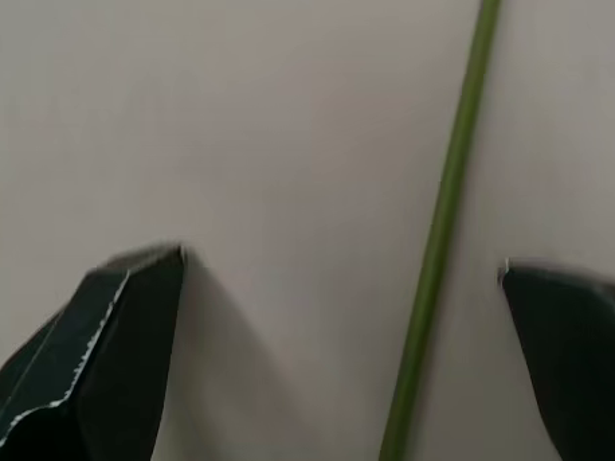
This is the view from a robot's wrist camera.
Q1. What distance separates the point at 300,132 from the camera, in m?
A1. 0.107 m

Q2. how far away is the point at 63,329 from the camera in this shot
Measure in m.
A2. 0.064 m

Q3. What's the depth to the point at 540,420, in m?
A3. 0.086 m

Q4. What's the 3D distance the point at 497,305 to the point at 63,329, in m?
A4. 0.073 m

